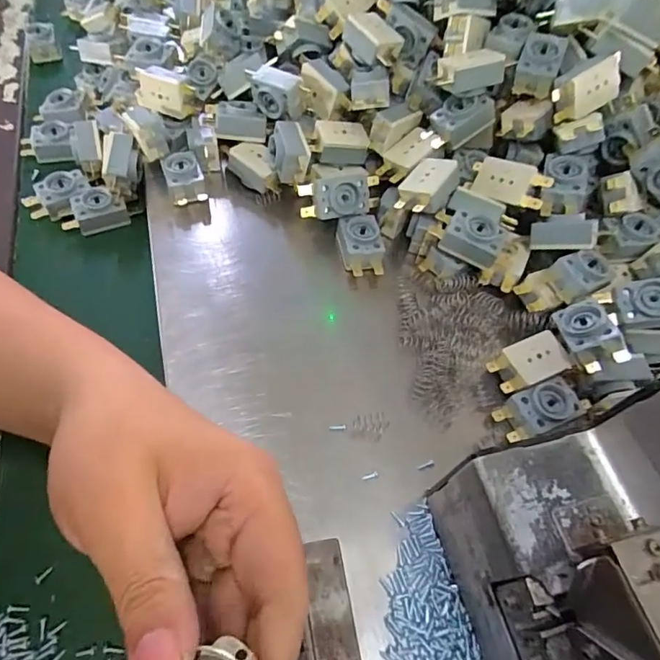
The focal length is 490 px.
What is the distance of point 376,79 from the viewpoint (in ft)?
1.12

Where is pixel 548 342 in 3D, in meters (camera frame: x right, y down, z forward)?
(0.132, 0.008, 0.300)

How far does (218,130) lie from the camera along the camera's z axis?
14.39 inches

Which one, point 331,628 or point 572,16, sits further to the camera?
point 572,16

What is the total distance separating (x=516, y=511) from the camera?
0.19 m

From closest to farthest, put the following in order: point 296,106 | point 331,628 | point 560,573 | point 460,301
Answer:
1. point 560,573
2. point 331,628
3. point 460,301
4. point 296,106

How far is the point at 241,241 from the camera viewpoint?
1.148 feet

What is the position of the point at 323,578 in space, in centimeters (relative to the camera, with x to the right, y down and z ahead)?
(-0.3, 11.2, 21.6)

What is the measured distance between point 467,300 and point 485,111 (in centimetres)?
13.6

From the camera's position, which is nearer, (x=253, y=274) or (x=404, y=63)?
(x=253, y=274)

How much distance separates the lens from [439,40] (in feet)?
1.20

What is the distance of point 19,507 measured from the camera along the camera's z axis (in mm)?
305

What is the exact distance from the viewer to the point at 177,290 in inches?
12.66

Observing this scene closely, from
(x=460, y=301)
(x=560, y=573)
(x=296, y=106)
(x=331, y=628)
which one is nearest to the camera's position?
(x=560, y=573)

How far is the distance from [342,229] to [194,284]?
109 millimetres

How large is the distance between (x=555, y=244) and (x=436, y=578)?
0.714 ft

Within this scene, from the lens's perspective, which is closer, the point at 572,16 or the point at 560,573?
the point at 560,573

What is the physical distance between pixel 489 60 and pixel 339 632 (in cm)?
34.7

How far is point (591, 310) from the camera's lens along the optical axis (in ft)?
0.95

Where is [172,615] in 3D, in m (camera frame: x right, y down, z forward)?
(-0.044, 0.080, 0.133)

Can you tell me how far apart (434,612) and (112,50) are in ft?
1.61

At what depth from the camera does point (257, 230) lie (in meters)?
0.36

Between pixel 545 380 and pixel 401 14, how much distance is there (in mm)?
280
